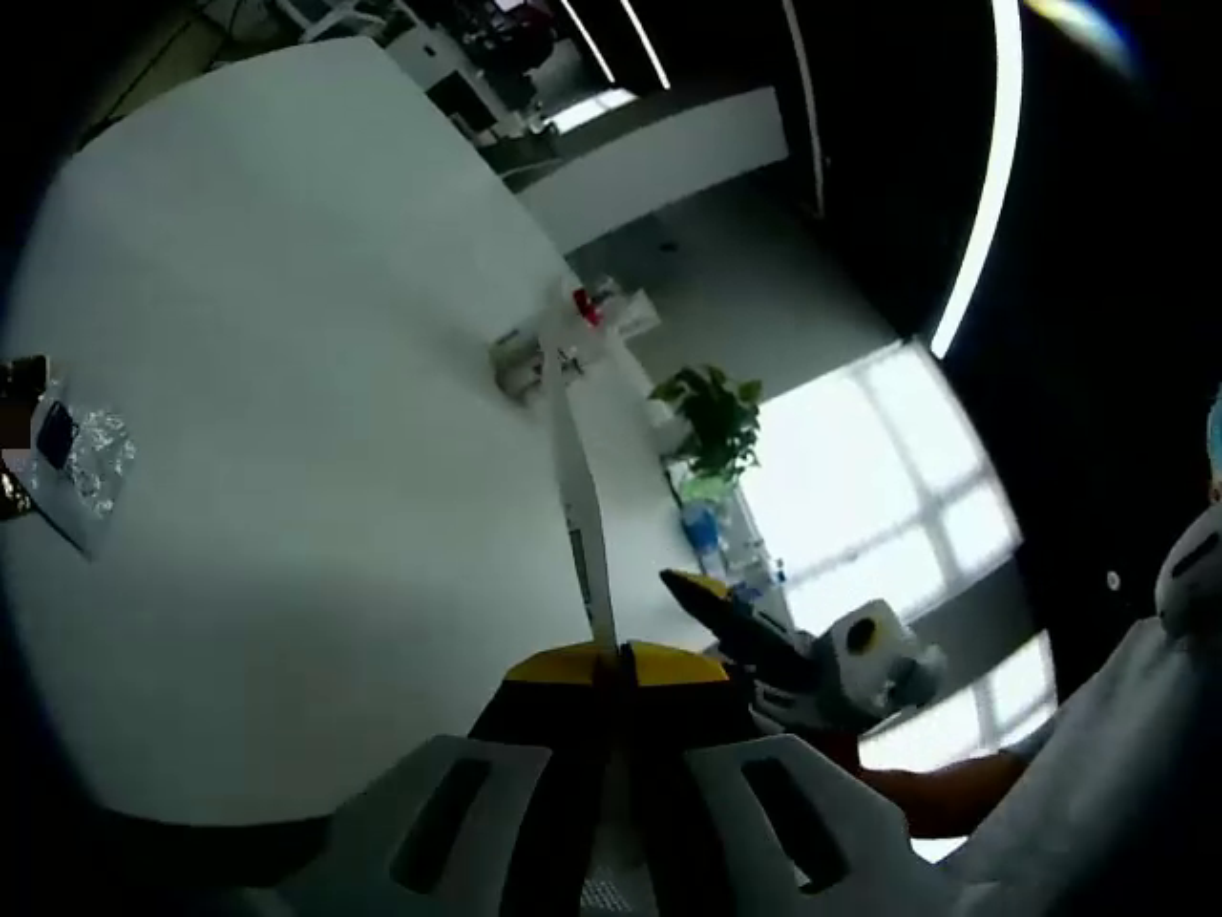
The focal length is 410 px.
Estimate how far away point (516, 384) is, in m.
0.43
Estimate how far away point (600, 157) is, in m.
2.25
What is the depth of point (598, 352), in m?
0.45
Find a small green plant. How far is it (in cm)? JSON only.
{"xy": [718, 409], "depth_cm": 119.1}
